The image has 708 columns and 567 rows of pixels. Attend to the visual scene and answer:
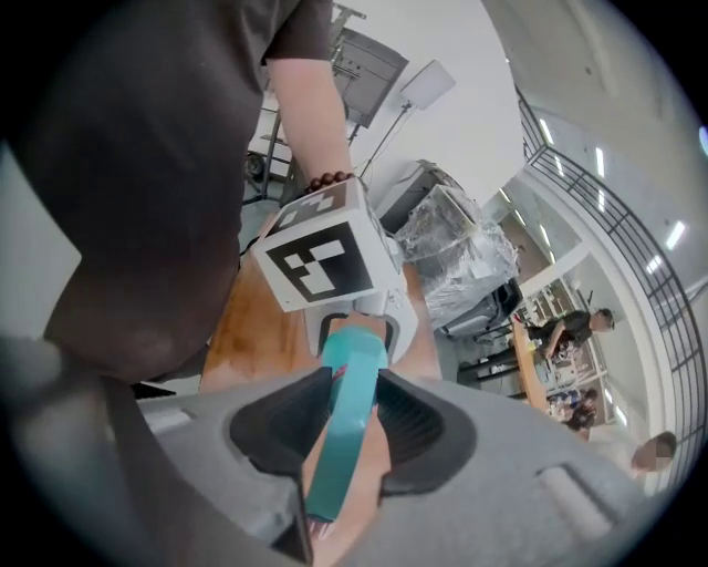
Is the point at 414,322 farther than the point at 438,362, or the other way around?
the point at 438,362

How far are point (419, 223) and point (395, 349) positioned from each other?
0.825m

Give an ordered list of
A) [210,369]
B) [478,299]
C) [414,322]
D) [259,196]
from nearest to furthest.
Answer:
1. [414,322]
2. [210,369]
3. [478,299]
4. [259,196]

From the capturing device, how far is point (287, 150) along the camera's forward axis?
1.345 m

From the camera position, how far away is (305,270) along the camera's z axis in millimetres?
94

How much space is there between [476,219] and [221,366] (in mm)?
963

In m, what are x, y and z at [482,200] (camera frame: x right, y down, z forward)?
(1.793, -1.168, 1.886)

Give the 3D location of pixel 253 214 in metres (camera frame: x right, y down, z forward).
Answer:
(-0.927, -0.632, 1.324)

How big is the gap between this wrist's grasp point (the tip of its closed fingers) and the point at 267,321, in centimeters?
27.3

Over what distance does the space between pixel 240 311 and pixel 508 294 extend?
1.801 metres

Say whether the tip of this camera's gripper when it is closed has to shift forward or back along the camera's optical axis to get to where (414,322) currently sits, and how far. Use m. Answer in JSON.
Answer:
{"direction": "forward", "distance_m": 0.062}

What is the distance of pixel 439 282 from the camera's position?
803 millimetres

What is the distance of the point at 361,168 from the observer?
152.9cm

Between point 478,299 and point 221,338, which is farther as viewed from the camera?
point 478,299

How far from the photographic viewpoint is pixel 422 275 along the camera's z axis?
2.858 ft

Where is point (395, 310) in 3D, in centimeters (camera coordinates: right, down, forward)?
(3.8, 2.6, 15.7)

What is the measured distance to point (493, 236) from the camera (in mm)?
607

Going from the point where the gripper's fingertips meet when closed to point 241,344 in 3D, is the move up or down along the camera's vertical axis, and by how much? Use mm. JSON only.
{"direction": "down", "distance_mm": 62}

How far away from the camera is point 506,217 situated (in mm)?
4059

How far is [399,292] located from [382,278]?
5.6 centimetres

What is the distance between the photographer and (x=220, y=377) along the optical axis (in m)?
0.222

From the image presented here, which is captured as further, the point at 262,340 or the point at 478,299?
the point at 478,299

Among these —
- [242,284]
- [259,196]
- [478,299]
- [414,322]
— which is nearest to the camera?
[414,322]

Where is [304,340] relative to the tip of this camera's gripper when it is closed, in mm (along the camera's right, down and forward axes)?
(-99, 66, 225)

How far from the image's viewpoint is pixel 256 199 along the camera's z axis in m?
1.346

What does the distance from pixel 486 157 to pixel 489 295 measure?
161.8 cm

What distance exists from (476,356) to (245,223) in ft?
9.578
